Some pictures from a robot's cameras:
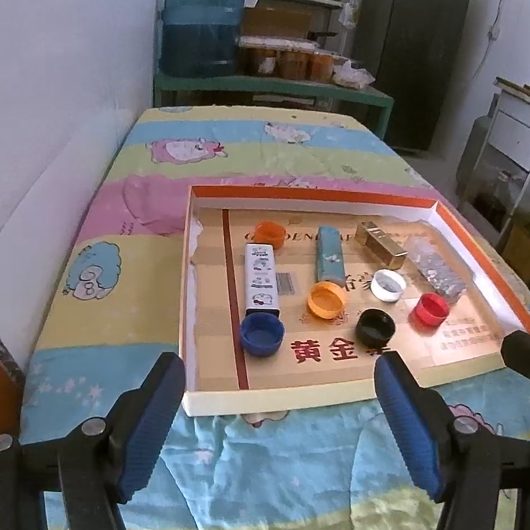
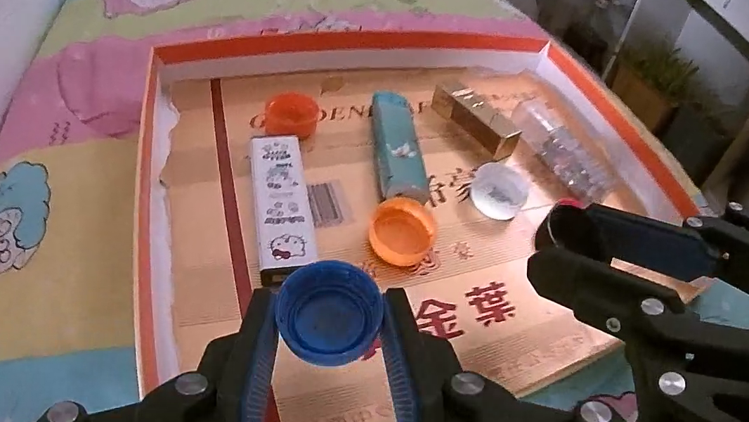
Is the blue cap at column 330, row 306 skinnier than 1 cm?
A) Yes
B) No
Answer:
B
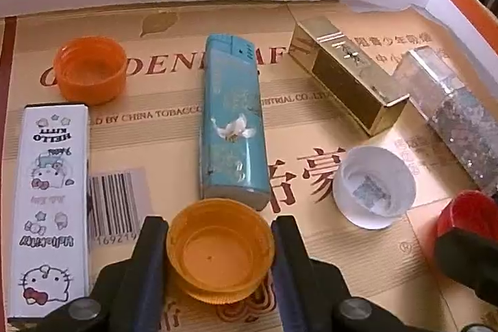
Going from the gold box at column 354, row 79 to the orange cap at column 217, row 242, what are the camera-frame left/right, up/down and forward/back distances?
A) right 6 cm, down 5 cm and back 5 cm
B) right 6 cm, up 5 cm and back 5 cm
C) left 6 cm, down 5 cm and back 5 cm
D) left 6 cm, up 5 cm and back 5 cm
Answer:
C
